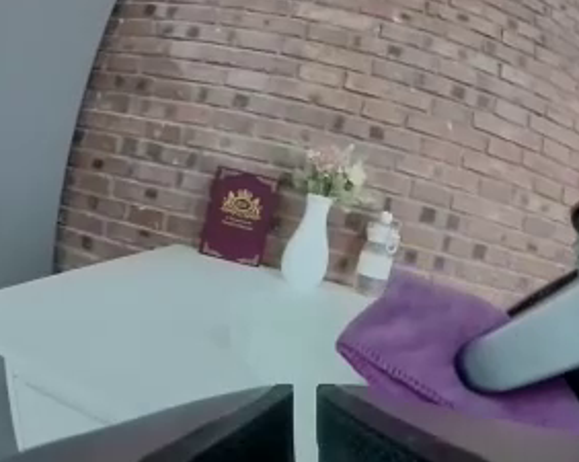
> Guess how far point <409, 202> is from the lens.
78.0 centimeters
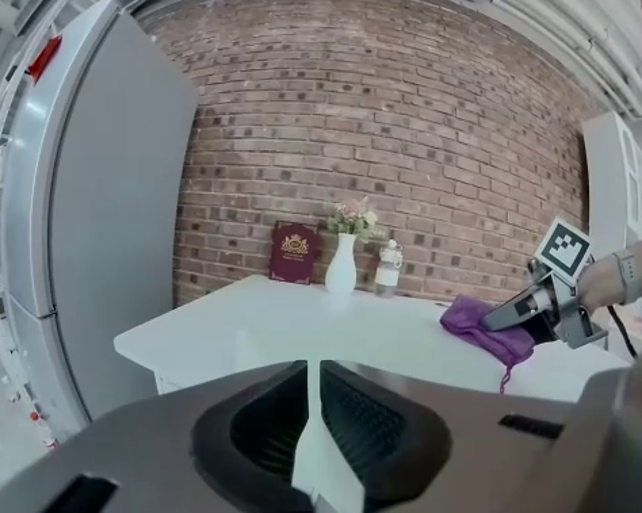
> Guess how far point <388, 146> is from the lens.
73.9 centimeters
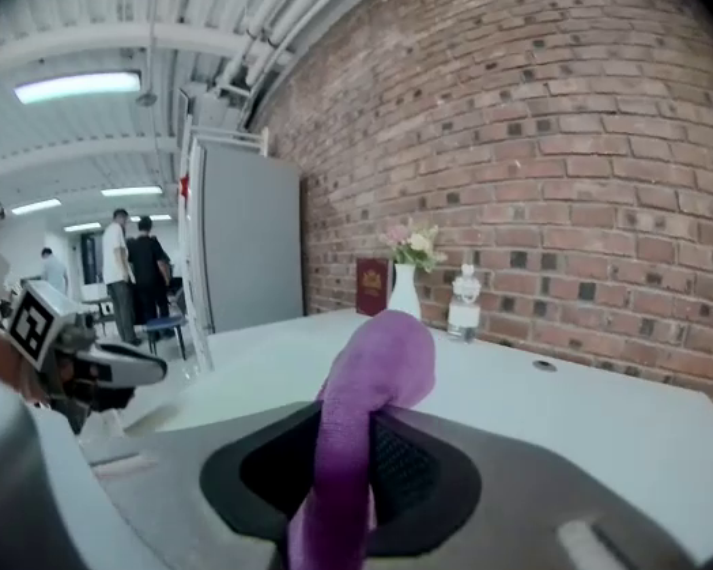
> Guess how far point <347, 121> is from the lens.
84.2 centimeters
